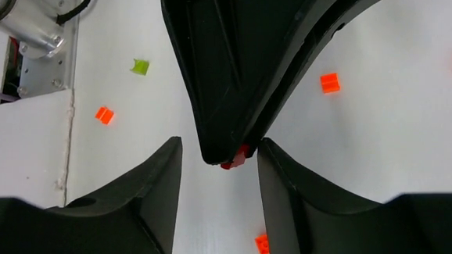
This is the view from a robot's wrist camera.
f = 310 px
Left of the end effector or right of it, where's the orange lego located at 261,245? right
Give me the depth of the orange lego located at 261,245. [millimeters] 271 millimetres
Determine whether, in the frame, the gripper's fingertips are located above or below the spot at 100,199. above
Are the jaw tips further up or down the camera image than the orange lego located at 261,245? up
